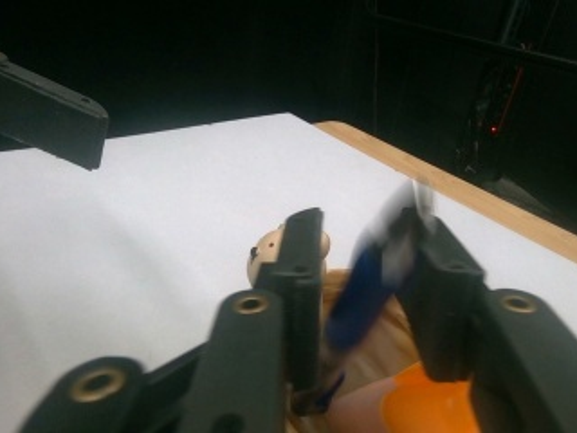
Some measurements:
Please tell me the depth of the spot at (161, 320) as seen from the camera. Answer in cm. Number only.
22.9
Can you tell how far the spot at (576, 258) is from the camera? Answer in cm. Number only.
35.2
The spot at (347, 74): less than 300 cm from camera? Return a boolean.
True
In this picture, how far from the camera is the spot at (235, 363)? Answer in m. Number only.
0.054
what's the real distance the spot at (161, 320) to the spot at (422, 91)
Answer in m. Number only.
1.344
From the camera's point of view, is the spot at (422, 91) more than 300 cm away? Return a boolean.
False
